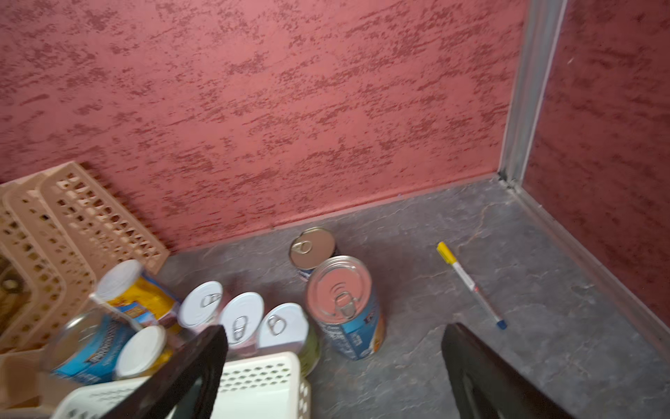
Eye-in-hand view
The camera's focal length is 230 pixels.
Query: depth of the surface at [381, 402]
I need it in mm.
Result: It's roughly 287 millimeters from the lens.
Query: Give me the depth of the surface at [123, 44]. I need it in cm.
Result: That's 37.3 centimeters.
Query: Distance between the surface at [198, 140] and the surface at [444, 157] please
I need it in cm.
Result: Roughly 51.6 centimeters.
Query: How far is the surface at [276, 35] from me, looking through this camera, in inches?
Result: Roughly 14.7 inches.
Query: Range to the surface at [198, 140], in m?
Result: The surface at [198, 140] sits about 0.473 meters away.
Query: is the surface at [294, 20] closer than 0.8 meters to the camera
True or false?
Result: True
